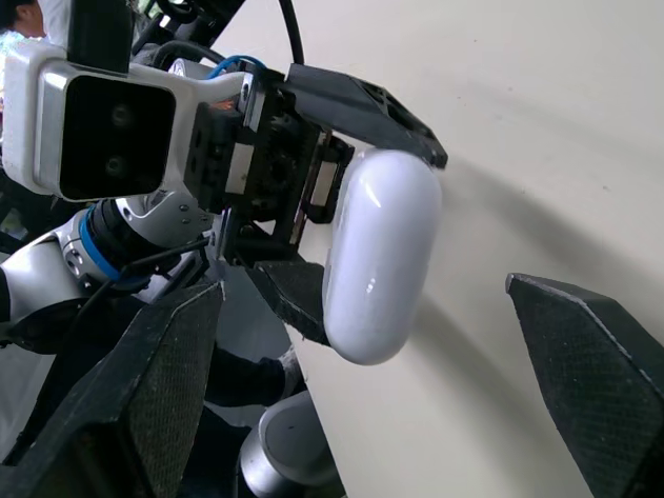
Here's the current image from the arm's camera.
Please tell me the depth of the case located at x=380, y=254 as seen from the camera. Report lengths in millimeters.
79 mm
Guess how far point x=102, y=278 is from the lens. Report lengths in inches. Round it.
11 in
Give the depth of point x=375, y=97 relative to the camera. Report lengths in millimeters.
111 mm
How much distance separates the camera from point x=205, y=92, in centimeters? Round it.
16 cm
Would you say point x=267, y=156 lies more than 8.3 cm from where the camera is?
yes
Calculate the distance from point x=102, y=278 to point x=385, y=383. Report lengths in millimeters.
208 mm
